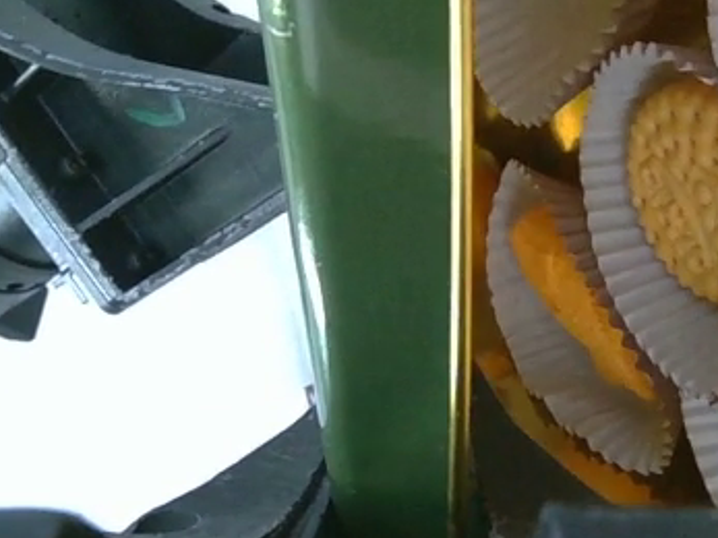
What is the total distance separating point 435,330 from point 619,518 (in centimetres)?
4.1

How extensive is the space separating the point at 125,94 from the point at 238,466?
151 mm

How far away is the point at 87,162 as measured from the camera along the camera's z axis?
233 mm

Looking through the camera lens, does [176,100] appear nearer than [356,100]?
No

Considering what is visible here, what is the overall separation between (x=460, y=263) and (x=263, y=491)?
33mm

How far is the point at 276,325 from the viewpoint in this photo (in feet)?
2.469

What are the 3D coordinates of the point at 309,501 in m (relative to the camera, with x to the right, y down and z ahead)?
(-0.005, 0.023, 0.083)

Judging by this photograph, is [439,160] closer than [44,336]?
Yes

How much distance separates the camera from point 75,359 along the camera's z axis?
2.267 ft

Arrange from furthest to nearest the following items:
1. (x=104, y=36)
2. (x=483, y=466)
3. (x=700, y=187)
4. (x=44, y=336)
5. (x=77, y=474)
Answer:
1. (x=77, y=474)
2. (x=44, y=336)
3. (x=104, y=36)
4. (x=700, y=187)
5. (x=483, y=466)

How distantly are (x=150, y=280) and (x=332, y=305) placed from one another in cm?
16.4

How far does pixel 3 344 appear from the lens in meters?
0.663

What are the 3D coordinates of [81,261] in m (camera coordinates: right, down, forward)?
(-0.074, -0.002, 0.227)

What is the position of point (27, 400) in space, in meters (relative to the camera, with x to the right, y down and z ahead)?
(-0.267, 0.107, 0.691)

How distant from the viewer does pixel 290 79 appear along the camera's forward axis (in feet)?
0.222

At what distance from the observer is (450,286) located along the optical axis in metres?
0.072

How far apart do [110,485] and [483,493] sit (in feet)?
2.398

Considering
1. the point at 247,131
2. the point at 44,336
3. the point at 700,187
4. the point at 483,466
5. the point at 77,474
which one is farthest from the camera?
the point at 77,474

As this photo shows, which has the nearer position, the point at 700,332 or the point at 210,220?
the point at 700,332

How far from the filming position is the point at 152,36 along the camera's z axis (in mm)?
276

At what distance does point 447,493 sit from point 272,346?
27.02 inches

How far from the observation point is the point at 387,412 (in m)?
0.078

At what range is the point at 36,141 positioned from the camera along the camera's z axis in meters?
0.226
